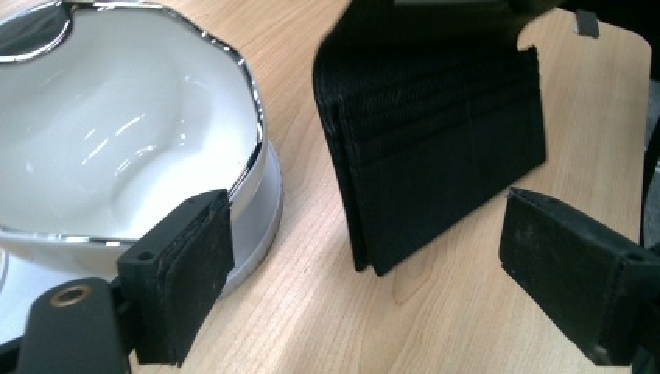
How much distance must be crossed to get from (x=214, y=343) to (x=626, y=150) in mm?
341

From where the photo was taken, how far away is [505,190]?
24.3 cm

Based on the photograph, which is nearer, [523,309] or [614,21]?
[523,309]

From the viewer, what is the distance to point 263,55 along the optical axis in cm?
31.2

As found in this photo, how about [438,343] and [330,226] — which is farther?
[330,226]

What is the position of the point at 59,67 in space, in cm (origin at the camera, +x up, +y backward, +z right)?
(5.8, -16.2, -13.0)

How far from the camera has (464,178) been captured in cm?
21.2

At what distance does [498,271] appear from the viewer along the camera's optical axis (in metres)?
0.216

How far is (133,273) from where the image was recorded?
63 millimetres

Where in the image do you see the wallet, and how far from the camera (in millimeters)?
(444, 147), 195 millimeters

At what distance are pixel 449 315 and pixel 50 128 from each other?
0.243m

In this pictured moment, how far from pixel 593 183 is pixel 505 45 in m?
0.133

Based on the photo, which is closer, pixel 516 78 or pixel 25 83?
pixel 25 83

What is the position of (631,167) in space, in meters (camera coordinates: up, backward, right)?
(0.016, -0.266, 0.238)

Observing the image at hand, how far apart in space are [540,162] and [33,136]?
1.060 feet

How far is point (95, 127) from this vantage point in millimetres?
198

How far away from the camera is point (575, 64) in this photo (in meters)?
0.329

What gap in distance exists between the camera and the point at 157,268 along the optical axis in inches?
2.50
